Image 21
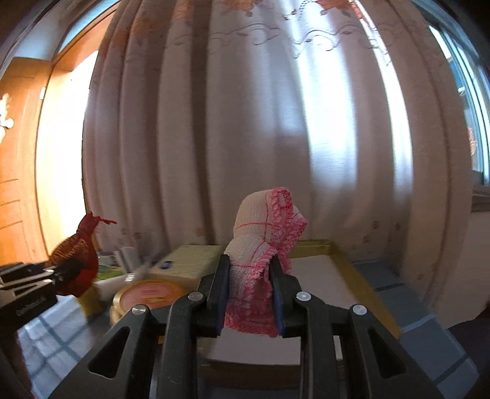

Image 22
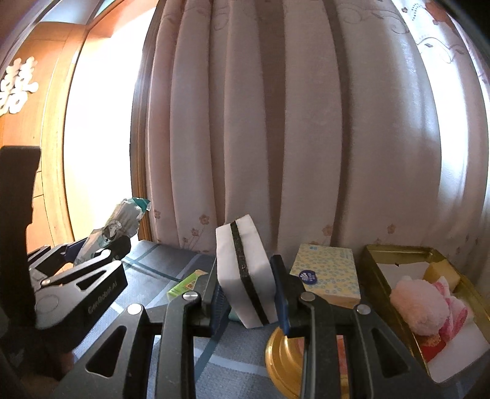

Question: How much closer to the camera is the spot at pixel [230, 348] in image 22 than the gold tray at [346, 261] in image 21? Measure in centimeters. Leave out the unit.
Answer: 11.1

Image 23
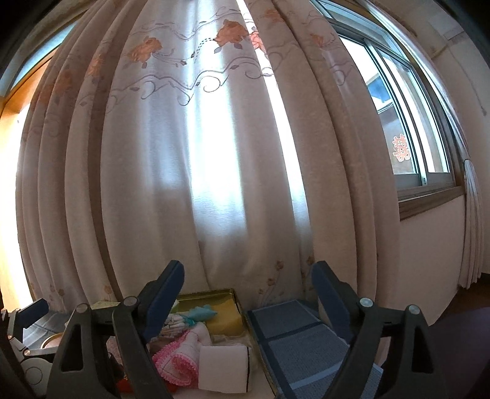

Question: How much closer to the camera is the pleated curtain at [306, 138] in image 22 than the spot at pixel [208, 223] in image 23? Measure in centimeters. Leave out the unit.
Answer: 9.2

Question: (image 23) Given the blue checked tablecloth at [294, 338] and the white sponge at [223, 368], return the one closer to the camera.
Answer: white sponge

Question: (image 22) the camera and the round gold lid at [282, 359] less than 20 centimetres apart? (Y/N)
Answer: Y

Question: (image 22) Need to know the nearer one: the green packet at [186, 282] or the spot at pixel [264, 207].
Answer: green packet at [186, 282]

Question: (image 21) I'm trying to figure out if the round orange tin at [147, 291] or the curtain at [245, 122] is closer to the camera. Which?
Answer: round orange tin

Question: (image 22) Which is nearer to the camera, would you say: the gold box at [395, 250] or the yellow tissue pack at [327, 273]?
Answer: yellow tissue pack

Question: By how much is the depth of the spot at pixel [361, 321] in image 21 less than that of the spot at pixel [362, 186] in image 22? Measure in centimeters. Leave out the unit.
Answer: 19.5

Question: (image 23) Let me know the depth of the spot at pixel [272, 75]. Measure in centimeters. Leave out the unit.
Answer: 32.9

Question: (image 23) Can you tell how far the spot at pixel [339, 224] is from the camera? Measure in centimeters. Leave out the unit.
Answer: 24.3

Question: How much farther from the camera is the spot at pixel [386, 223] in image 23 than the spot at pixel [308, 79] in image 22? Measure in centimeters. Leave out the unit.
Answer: 7.6

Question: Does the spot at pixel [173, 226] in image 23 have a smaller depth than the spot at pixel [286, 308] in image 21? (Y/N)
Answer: N

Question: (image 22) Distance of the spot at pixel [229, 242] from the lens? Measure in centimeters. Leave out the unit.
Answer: 10.6

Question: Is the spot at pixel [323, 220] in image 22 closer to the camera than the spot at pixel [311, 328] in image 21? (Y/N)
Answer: N

